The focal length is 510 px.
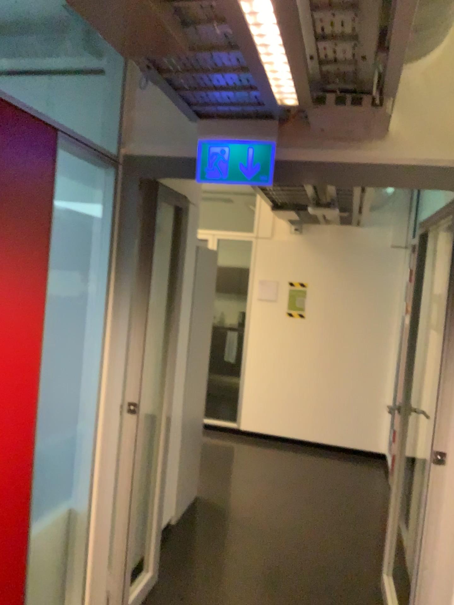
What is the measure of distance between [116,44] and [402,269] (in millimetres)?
4038

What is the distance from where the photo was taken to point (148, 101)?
7.06 feet

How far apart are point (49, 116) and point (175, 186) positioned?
0.84m

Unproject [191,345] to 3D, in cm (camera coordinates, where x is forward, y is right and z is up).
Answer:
(356, -24, -34)

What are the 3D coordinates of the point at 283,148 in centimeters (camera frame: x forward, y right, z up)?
(201, 23, 58)

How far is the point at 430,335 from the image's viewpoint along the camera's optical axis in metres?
2.69

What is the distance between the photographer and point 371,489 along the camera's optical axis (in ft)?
14.1

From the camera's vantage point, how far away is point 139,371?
2.53 metres

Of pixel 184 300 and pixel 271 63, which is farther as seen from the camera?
pixel 184 300

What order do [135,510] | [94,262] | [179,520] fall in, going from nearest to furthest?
[94,262] → [135,510] → [179,520]

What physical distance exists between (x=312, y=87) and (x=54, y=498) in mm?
1854

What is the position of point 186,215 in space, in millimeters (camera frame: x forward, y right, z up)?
(3113, -241, 495)

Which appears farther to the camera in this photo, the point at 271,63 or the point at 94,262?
the point at 94,262

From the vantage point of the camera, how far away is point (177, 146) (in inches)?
84.0

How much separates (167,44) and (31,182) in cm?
64

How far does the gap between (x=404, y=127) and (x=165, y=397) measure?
1.73 m

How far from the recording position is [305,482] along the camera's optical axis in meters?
4.33

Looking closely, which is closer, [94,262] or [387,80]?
[387,80]

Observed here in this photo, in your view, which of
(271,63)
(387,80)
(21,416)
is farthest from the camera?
(21,416)

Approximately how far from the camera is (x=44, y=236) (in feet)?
5.57

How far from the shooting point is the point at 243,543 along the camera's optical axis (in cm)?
321

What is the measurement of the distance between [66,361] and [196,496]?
2128mm

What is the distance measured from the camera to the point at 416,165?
1.91 metres
